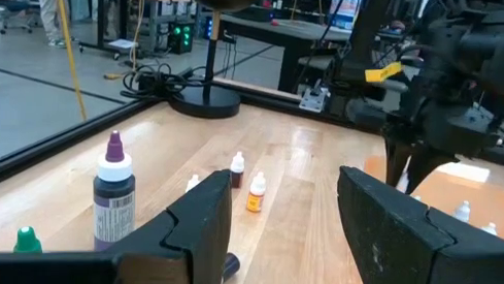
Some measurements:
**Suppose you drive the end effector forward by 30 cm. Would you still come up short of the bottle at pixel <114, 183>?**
No.

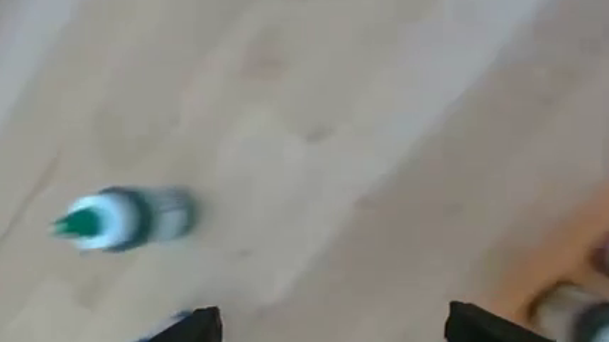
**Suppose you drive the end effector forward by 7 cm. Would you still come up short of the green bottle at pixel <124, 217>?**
Yes.

